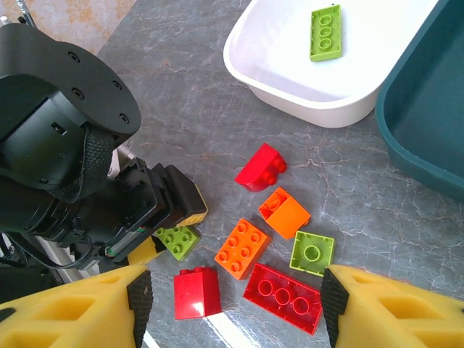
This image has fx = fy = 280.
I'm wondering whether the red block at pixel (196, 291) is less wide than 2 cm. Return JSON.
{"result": false}
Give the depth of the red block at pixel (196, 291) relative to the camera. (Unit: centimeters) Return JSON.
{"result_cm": 25.4}
